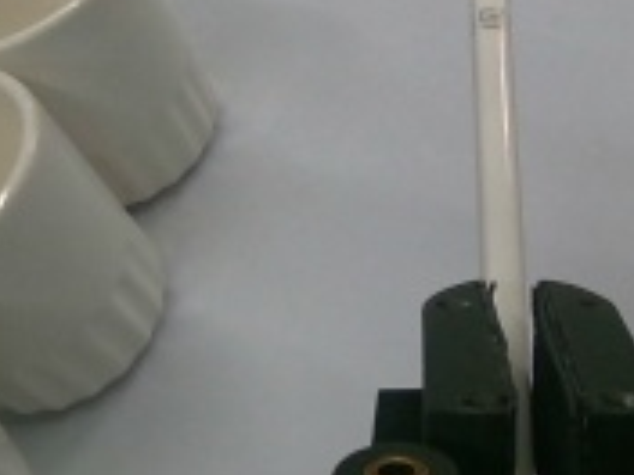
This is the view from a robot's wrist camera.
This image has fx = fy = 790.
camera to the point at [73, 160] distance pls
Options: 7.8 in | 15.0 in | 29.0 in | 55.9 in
7.8 in
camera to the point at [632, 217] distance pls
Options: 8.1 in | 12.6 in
8.1 in
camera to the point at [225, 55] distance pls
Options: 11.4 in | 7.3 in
11.4 in
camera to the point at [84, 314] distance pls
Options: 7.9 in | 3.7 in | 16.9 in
7.9 in
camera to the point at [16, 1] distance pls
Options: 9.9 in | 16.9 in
9.9 in
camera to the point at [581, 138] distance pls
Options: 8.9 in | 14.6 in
8.9 in
